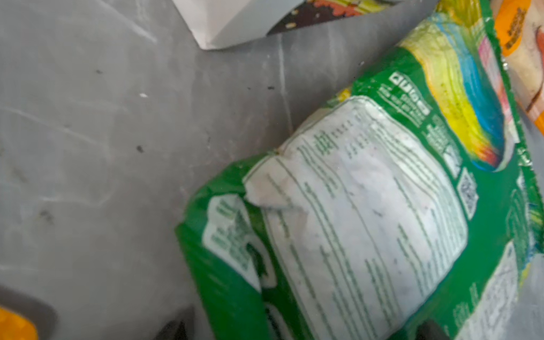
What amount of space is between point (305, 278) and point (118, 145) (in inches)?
2.28

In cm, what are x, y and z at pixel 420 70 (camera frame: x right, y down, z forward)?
(4.9, -3.1, 11.4)

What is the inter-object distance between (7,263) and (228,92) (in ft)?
0.22

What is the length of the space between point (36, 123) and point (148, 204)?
0.03m

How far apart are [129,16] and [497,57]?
14.1 centimetres

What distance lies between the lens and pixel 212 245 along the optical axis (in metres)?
0.08

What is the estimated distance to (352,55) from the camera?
138 mm

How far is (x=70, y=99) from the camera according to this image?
0.307 ft

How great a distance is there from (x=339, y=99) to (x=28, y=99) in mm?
80

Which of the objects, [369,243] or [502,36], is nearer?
[369,243]

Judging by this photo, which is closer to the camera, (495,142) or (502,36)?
(495,142)

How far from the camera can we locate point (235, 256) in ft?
0.27

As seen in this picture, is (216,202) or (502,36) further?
(502,36)

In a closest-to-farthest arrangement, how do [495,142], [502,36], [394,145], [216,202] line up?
1. [216,202]
2. [394,145]
3. [495,142]
4. [502,36]

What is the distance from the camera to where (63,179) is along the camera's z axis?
0.09 metres

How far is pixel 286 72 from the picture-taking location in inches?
4.86

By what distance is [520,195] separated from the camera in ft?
0.49

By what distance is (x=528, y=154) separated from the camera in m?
0.16

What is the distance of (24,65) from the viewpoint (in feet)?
0.29

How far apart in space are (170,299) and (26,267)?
0.113ft

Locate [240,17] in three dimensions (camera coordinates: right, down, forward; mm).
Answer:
(-8, -38, 93)

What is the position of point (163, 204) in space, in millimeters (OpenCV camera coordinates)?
(-30, 8, 104)

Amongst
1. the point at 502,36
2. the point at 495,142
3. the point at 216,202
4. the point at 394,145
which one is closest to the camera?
the point at 216,202
